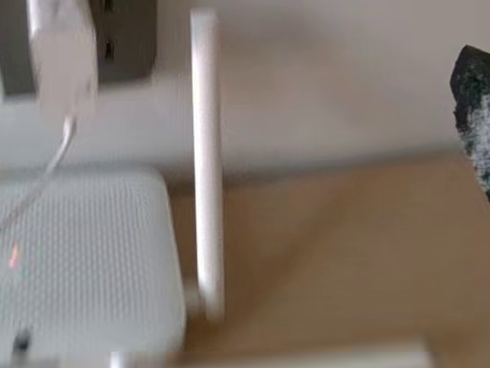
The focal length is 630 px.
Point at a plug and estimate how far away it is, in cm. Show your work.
Position in the image: (57, 3)
Opposite edges: (30, 49), (95, 44)
Size in pixels = √((95 − 30)² + (49 − 44)²) = 65 px
Physical size ≈ 2.9 cm
Distance = focal length × physical size ÷ size in pixels = 630 × 2.9 ÷ 65 = 28.1 cm
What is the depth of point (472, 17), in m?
0.384
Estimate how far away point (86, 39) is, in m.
0.278
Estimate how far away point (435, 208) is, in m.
0.415
